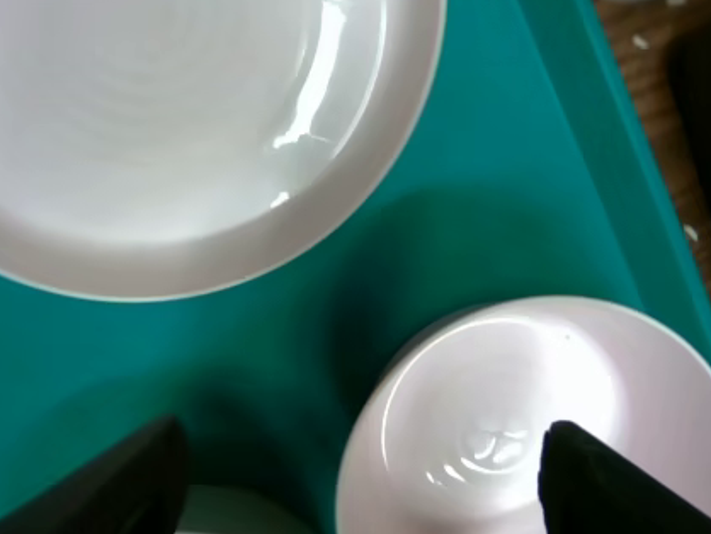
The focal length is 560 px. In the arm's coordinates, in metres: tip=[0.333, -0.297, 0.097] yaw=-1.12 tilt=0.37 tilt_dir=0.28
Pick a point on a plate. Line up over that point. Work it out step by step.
Plate: pixel (130, 96)
Going straight down, the gripper lands at: (345, 319)
Offset right in the image: about -0.071 m
Offset up in the image: about 0.076 m
Image right, in the arm's axes = (cos(yaw), sin(yaw)) = (cos(-1.12), sin(-1.12)) = (0.436, -0.900)
Image up, in the arm's axes = (-sin(yaw), cos(yaw)) = (0.900, 0.436)
Move = offset right * image right + offset up * image up = -0.071 * (0.436, -0.900) + 0.076 * (0.900, 0.436) = (0.037, 0.097) m
Target = tip + move = (0.333, -0.297) + (0.037, 0.097) = (0.370, -0.200) m
Distance to move = sqrt(0.037^2 + 0.097^2) = 0.104 m
Lined up to begin with (within 0.02 m)? 0.104 >= 0.02, so no
